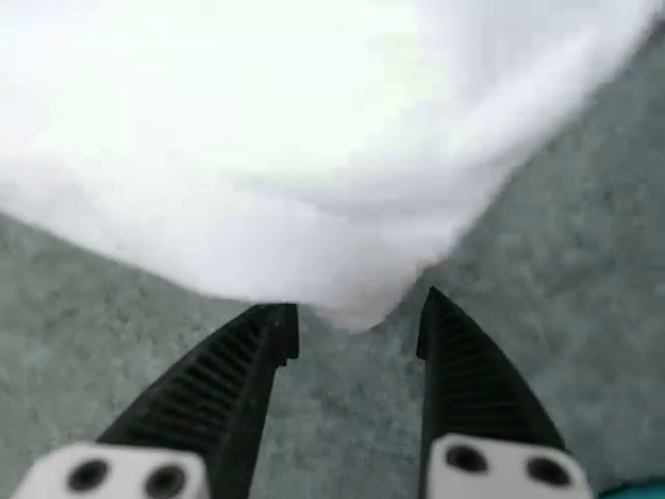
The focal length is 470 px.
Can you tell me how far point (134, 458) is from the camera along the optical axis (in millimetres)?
75

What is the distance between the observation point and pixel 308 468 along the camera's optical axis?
193 millimetres

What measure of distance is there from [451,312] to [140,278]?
9.9cm

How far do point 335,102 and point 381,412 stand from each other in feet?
0.37

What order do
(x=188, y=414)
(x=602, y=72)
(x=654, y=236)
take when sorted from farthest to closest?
(x=654, y=236)
(x=602, y=72)
(x=188, y=414)

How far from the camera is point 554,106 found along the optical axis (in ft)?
0.40

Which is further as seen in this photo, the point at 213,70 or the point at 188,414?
the point at 213,70

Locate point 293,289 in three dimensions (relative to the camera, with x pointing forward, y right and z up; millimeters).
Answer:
(151, -11, -15)

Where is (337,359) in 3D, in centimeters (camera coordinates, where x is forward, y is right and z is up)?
(16.4, 0.4, -4.0)

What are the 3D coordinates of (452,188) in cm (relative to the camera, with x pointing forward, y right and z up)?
(13.2, 3.5, 1.6)

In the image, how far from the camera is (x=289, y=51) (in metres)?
0.12

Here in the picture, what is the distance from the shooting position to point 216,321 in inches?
6.32

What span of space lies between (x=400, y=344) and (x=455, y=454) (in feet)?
0.27

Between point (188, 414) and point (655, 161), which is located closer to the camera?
point (188, 414)

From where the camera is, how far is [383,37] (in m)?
0.12

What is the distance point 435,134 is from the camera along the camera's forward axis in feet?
0.41

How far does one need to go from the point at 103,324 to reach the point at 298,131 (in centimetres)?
9.9

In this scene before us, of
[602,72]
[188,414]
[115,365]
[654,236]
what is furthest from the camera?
[115,365]

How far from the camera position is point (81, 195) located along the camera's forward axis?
0.14 meters

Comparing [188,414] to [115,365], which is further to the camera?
[115,365]

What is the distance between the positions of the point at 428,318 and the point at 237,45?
0.277 feet

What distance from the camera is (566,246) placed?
139 millimetres
